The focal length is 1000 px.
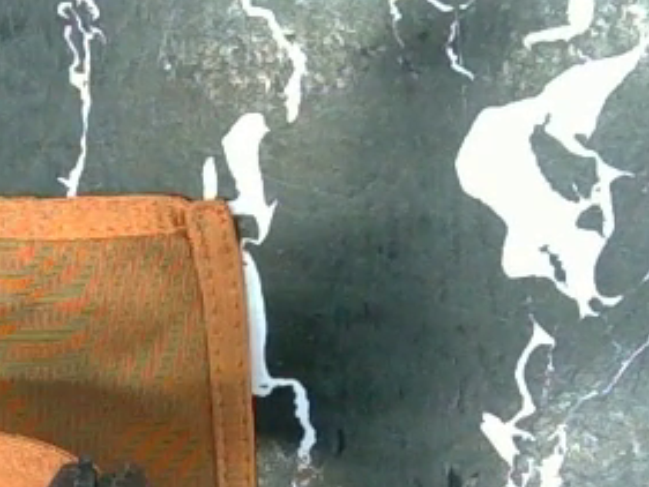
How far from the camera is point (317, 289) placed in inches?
7.41

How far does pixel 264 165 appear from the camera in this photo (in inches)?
7.31

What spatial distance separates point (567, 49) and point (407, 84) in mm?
26

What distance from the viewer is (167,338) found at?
0.190 m

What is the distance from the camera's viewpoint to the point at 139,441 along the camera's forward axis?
19.3 cm

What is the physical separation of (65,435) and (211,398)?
0.103ft

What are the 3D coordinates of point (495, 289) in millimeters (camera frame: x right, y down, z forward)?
(29, 9, 186)

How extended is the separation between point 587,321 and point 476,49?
0.051 metres

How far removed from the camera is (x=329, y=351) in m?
0.190

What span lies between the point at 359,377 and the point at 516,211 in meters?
0.041

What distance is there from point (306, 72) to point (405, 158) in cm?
2.3

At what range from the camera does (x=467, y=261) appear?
18.6cm

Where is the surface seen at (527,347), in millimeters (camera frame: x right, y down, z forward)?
(35, 19, 187)

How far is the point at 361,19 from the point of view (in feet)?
0.595

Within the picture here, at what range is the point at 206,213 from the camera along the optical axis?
0.186 m

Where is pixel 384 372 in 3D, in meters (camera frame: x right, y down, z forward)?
(0.011, 0.024, 0.190)

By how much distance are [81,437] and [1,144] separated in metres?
0.060

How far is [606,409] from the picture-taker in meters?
0.188
